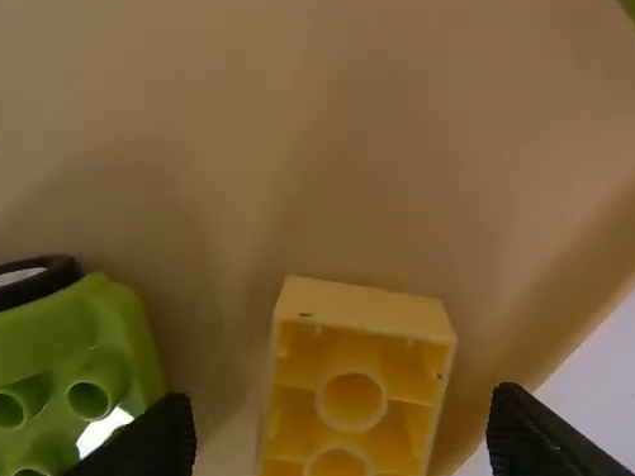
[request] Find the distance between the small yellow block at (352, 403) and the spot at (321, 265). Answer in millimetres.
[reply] Approx. 31mm
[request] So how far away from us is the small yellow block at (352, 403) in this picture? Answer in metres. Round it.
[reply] Approx. 0.09m
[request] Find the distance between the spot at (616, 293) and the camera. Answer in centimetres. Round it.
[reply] Approx. 10cm
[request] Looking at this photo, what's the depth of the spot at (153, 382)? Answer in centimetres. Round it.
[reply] Approx. 10cm
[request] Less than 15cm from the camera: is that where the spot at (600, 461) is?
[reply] Yes
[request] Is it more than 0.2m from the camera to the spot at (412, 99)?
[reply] No
